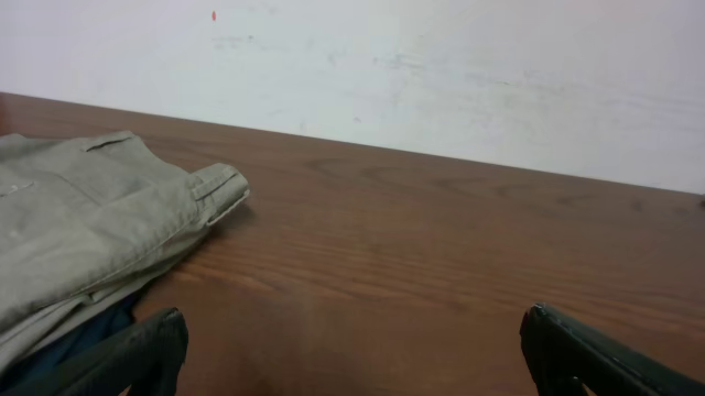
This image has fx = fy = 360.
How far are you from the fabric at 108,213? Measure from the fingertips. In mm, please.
246 mm away.

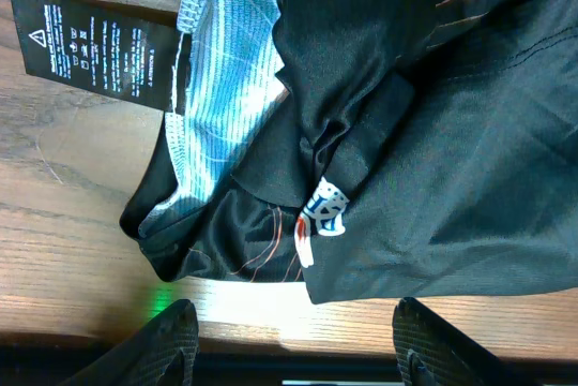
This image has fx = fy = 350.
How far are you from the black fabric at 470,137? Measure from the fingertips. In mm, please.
96 mm away.

